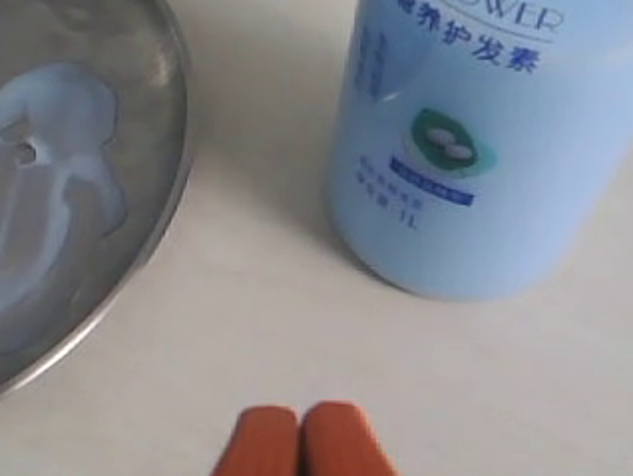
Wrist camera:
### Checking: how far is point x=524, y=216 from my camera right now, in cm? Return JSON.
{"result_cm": 28.5}

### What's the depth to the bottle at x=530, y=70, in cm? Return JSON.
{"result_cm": 23.3}

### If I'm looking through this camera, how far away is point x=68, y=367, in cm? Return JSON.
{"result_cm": 30.6}

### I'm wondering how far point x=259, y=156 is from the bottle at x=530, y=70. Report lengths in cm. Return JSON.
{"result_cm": 14.5}

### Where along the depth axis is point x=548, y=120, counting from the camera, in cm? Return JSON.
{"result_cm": 24.7}

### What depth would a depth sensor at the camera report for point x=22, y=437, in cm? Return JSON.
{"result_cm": 29.3}

